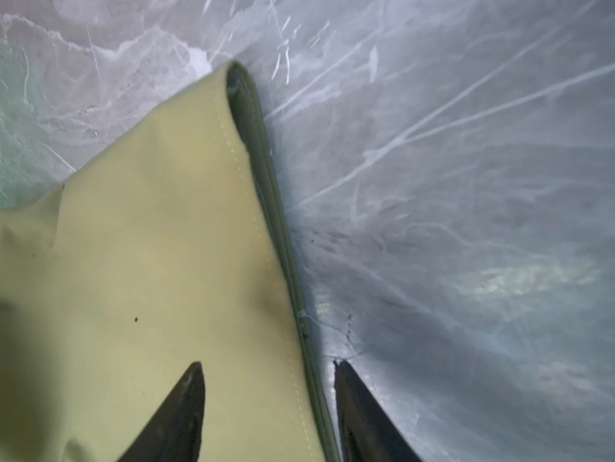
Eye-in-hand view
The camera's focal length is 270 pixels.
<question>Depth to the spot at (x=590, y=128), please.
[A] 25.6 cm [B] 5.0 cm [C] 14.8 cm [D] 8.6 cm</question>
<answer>[D]</answer>
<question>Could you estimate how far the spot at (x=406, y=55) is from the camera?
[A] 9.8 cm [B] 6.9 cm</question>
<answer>[A]</answer>
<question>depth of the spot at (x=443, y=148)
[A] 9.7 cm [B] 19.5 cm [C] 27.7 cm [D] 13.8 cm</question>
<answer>[A]</answer>
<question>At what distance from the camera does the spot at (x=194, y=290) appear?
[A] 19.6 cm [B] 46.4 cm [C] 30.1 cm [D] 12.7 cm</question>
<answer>[D]</answer>
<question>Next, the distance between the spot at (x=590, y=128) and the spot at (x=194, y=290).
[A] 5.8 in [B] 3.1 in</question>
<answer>[A]</answer>
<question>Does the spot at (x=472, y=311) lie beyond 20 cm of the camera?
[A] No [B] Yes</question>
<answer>[A]</answer>
